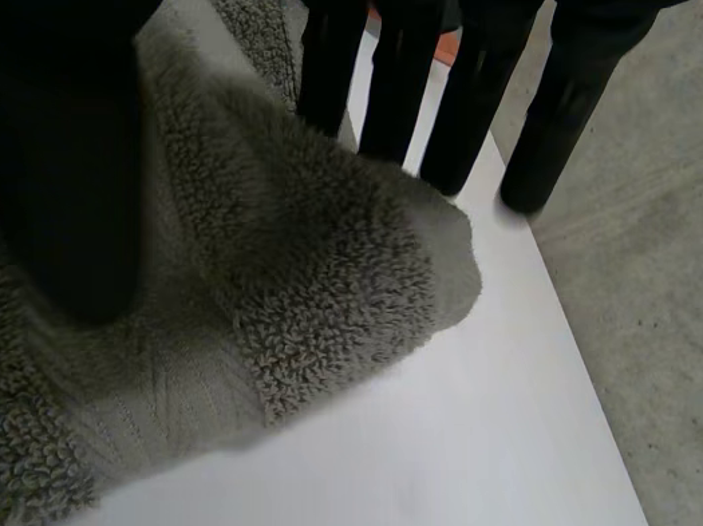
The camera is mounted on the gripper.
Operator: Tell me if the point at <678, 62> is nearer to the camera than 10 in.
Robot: no
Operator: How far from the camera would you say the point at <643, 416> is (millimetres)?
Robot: 456
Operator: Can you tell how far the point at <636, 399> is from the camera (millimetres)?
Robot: 461
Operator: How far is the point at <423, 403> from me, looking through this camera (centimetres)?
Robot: 22.3
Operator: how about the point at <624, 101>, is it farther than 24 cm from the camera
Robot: yes
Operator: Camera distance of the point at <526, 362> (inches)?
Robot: 13.9
